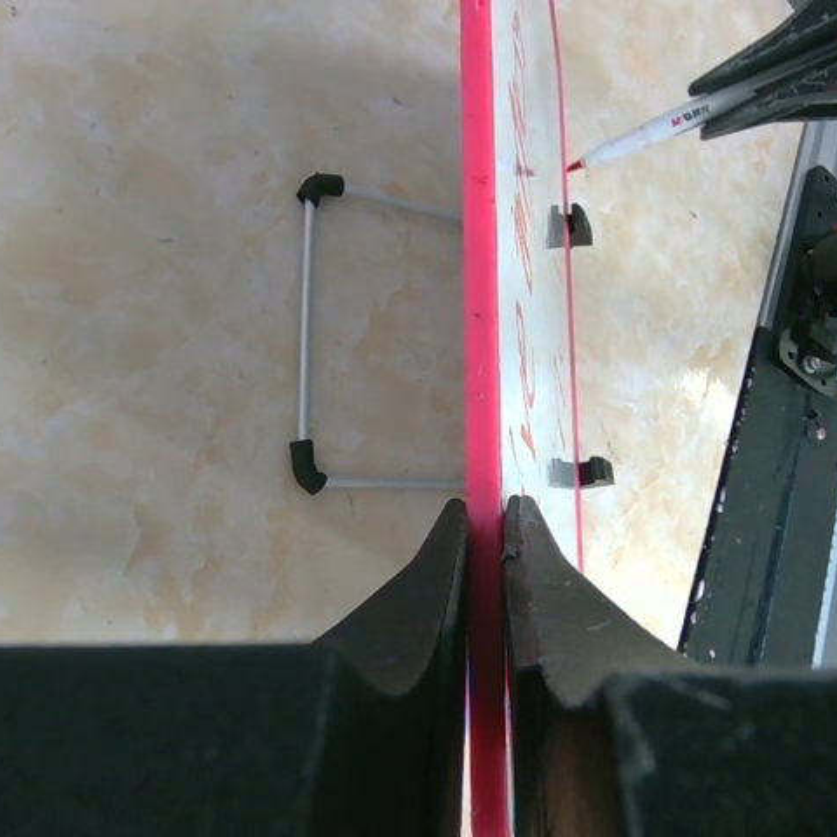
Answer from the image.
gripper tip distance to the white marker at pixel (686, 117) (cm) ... 21.6
